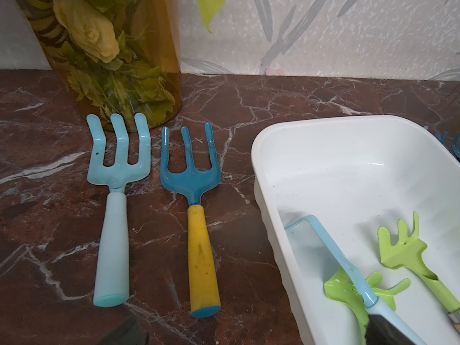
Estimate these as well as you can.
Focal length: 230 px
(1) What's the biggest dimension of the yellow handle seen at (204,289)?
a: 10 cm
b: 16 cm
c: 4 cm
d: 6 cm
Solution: a
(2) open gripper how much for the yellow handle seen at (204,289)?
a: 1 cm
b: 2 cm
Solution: b
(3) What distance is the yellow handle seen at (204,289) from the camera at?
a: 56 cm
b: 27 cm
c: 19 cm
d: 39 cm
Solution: c
